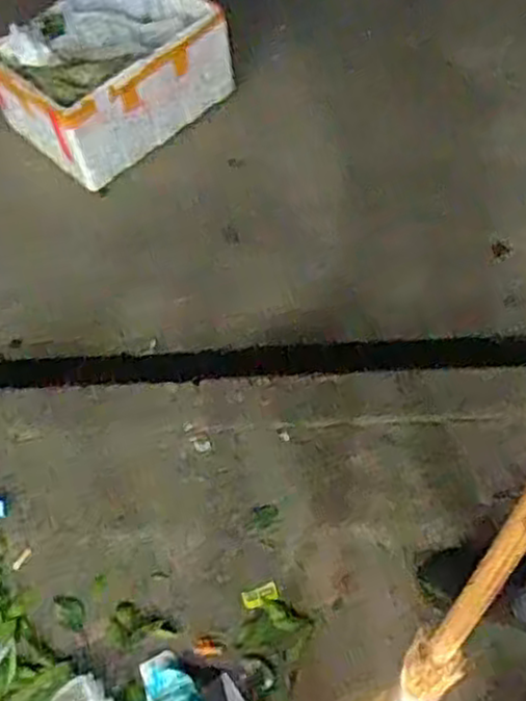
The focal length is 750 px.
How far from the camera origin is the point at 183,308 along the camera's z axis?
194.9 centimetres

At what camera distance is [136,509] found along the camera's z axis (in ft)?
5.109

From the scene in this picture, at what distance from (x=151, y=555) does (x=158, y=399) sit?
0.342 m

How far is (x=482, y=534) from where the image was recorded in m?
1.470

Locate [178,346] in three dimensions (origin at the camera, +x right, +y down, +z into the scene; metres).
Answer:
(-0.219, -0.012, 1.965)

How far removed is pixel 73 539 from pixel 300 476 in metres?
0.472

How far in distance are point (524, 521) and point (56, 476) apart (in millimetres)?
1117

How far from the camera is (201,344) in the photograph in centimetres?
195.3

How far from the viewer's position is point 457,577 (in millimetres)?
1433

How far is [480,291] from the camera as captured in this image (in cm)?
189.2

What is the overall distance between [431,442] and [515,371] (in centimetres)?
23.6

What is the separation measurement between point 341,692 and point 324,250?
112.9cm

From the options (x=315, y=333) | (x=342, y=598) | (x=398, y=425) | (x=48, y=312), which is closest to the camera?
(x=342, y=598)

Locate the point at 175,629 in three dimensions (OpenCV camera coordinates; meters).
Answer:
(-0.160, 0.508, 1.423)

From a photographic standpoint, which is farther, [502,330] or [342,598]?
[502,330]

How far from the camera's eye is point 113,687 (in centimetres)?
136.1

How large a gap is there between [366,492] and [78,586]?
589 mm

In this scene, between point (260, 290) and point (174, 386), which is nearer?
point (174, 386)

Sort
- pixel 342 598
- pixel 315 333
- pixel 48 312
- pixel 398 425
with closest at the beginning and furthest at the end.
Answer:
pixel 342 598, pixel 398 425, pixel 315 333, pixel 48 312

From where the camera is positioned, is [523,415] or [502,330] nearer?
[523,415]

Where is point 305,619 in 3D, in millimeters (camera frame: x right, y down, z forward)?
(78, 490, 1421)

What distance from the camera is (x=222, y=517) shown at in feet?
5.030

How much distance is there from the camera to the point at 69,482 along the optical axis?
5.254 feet
